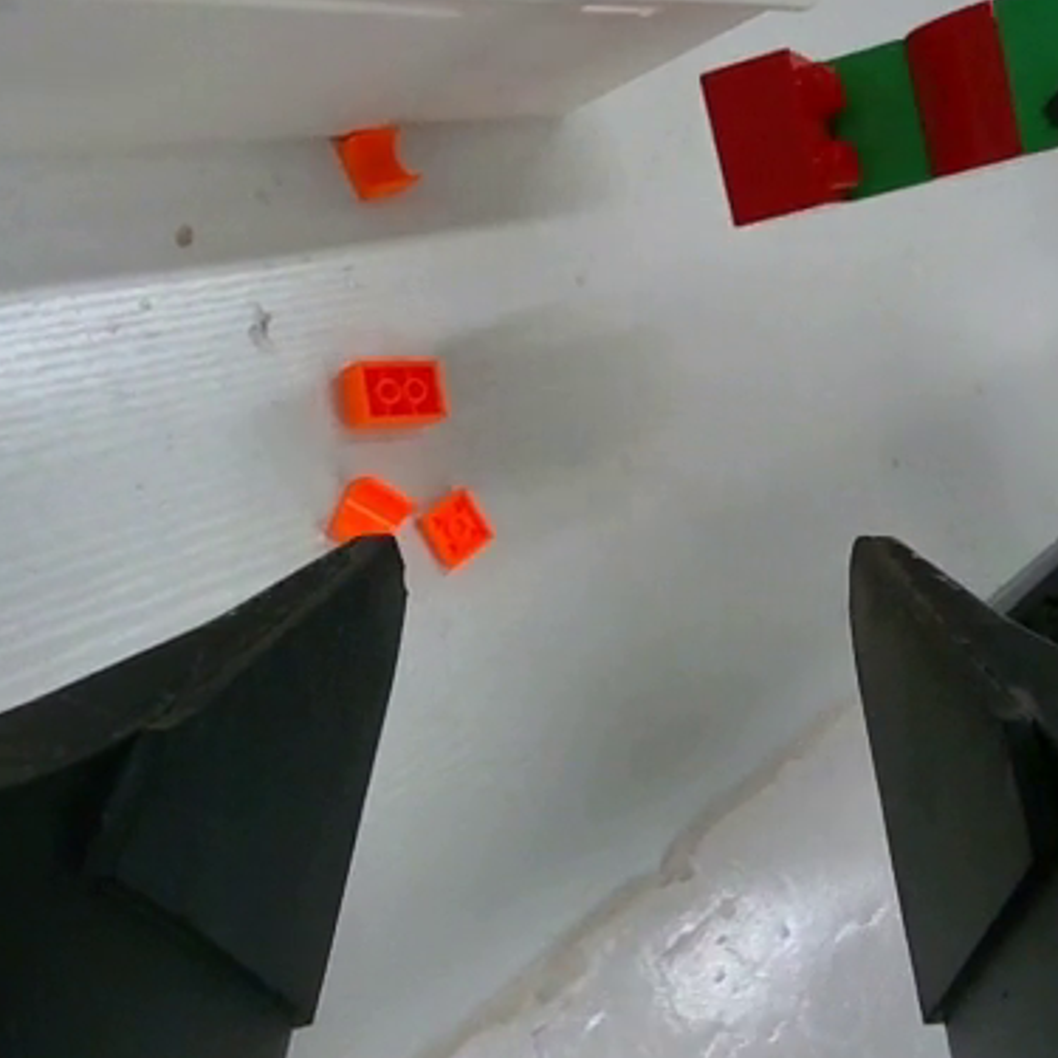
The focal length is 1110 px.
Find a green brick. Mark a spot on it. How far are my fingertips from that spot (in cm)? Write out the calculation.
Where the fingertips would meet: at (638, 559), depth ≈ 14.9 cm
Green brick: at (881, 125), depth ≈ 23.5 cm
Ahead = object depth − fingertip depth = 23.5 − 14.9 = 8.6 cm
Right of the fingertips ≈ 4.8 cm
Down from the fingertips ≈ -8.3 cm
Straight-line distance = √(ahead² + right² + down²) = √(8.6² + 4.8² + (-8.3)²) = 12.9 cm
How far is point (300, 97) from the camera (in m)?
0.254
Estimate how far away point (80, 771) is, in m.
0.071
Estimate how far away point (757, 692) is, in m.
0.364
